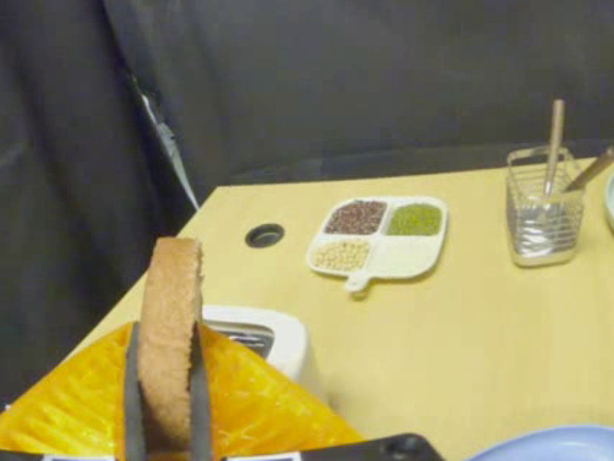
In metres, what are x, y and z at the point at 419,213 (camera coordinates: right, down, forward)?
(0.156, -0.022, 0.641)

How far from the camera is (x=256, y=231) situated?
72.2cm

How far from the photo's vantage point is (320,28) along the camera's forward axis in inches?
29.76

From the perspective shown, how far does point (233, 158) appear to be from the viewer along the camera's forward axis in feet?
3.161

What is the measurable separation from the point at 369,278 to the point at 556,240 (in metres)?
0.231

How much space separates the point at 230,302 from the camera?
59.5cm

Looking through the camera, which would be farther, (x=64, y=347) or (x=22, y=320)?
(x=64, y=347)

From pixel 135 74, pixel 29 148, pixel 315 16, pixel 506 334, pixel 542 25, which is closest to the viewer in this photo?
pixel 506 334

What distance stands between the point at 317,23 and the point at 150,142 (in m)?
0.421

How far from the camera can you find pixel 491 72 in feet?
2.397

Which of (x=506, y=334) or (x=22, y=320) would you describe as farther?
(x=22, y=320)

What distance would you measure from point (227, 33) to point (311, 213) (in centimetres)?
41.4

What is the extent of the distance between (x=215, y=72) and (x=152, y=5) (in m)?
0.197

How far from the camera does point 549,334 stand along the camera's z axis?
0.430 meters

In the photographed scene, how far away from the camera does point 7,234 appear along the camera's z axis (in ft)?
1.853

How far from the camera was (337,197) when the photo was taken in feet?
2.480

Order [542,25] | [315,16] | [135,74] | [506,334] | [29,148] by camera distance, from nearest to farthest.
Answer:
[506,334] → [29,148] → [542,25] → [315,16] → [135,74]

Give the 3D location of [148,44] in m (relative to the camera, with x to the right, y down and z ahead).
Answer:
(-0.286, -0.398, 0.781)

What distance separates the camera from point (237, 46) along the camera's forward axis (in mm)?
810

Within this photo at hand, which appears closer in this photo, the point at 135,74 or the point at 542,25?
the point at 542,25

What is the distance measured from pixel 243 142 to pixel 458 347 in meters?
0.671

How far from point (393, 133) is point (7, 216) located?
67.4cm

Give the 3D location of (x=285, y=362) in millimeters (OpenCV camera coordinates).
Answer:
(-8, 86, 264)
